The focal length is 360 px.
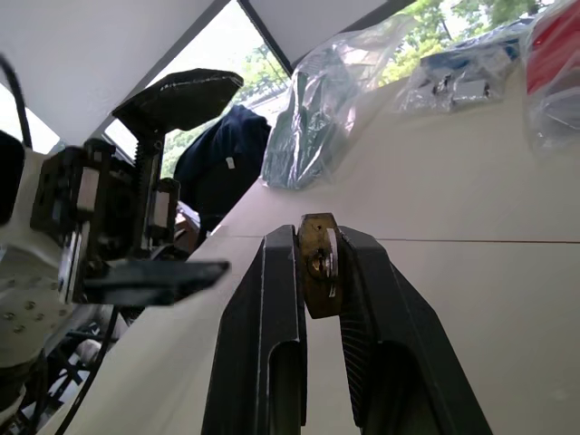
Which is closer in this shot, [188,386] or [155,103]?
[155,103]

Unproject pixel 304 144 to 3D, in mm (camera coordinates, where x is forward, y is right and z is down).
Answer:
(511, 27, -104)

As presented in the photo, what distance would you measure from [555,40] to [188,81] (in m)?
0.296

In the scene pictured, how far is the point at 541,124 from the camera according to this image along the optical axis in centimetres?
26.2

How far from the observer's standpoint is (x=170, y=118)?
16.6cm

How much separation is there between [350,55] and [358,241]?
510 millimetres

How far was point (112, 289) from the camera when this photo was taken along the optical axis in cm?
14.6

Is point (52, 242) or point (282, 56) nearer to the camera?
point (52, 242)

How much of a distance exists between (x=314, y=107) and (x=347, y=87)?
0.184 feet

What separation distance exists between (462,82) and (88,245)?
39.2 cm

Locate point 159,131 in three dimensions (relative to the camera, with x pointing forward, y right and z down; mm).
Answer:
(174, -61, -42)

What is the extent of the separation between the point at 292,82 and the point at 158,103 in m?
0.434

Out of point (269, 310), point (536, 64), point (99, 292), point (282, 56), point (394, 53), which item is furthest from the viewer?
point (282, 56)

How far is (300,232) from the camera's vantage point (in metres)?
0.095

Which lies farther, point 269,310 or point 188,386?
point 188,386

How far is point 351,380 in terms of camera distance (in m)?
0.071

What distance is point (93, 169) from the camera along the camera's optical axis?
0.157m

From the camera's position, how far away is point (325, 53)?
548mm

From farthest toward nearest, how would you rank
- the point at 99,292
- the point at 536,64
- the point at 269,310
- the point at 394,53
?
the point at 394,53, the point at 536,64, the point at 99,292, the point at 269,310

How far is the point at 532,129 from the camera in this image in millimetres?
288

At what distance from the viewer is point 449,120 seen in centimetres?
39.2

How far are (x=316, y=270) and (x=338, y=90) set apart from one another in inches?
19.27

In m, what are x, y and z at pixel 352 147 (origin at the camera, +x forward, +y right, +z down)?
(0.500, 0.095, -0.098)
